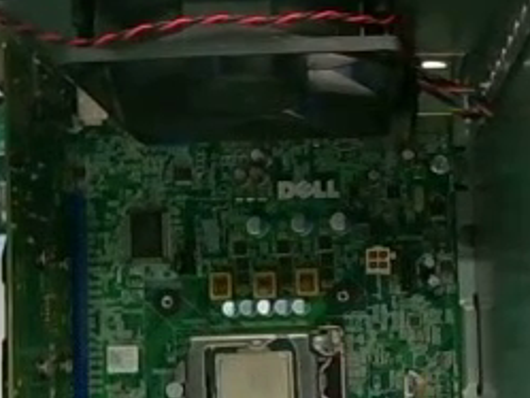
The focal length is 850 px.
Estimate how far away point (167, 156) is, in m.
0.36
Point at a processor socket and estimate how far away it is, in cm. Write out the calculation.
Pixel: (271, 386)
Endpoints: (186, 385), (343, 385)
Apparent size = 343 - 186 = 157 px
Actual size ~ 6.6 cm
Distance = focal length * actual size / apparent size = 850 * 6.6 / 157 = 35.7 cm
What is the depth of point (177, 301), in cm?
35.9
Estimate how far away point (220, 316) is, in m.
0.36
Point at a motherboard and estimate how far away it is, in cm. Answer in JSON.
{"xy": [177, 358], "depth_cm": 35.8}
